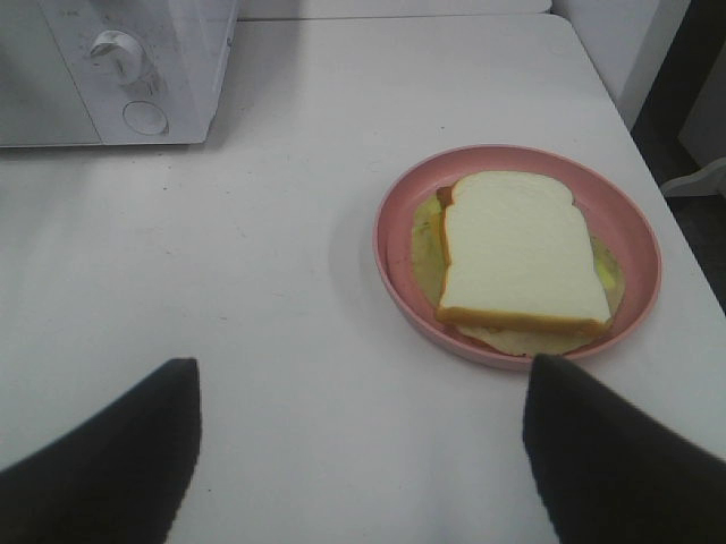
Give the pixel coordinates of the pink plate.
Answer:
(391,227)

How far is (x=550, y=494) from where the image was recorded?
0.358 feet

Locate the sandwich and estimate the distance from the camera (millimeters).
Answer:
(516,255), 384 millimeters

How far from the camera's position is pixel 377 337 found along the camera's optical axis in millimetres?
404

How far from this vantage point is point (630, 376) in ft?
1.253

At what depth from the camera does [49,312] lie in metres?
0.421

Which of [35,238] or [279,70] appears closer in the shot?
[35,238]

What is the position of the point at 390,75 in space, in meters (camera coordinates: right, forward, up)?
(0.031, 0.617, 0.190)

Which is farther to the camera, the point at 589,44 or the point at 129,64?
the point at 589,44

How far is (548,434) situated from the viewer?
4.28 inches

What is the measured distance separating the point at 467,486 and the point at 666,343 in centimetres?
17.8

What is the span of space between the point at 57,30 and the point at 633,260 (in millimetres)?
464

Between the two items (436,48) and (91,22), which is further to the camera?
(436,48)

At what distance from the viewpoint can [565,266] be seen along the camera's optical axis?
37.8 centimetres

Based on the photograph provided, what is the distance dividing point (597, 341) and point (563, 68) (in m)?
0.361

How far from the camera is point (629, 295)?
41.0 cm

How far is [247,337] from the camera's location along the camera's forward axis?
405 millimetres

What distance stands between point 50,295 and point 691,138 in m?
1.575

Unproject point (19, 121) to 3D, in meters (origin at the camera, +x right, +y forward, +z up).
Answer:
(-0.295, 0.493, 0.110)
